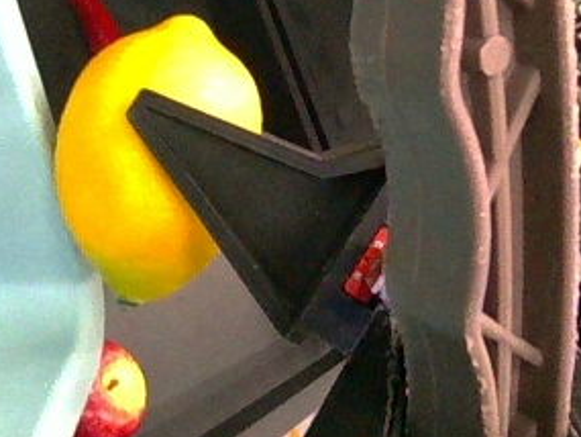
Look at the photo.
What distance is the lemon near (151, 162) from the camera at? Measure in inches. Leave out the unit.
8.5
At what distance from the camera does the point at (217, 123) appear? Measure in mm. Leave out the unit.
203
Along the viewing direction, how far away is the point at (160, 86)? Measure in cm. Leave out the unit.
21.8
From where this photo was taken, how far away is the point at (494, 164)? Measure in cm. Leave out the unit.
6.9
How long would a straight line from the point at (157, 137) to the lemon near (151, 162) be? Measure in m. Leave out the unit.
0.009
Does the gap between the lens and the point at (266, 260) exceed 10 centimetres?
Yep
